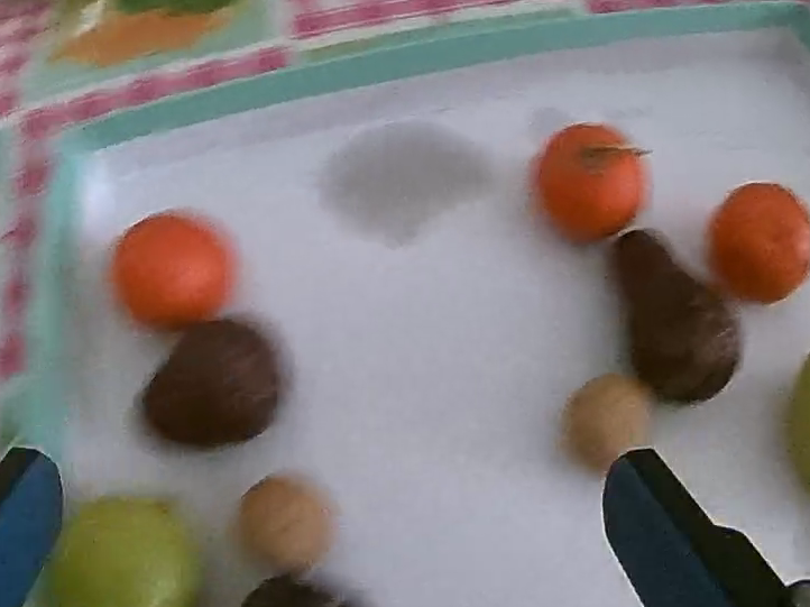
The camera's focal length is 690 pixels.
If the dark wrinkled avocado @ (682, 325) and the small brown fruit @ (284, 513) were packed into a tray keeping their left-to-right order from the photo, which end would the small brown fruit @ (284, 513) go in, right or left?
left
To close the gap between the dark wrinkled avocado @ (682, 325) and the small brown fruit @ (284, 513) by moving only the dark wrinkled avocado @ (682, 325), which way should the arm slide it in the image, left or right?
left
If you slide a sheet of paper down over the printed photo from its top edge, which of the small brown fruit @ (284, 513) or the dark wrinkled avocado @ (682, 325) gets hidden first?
the dark wrinkled avocado
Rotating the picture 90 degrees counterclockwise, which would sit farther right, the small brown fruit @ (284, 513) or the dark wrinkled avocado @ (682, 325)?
the small brown fruit
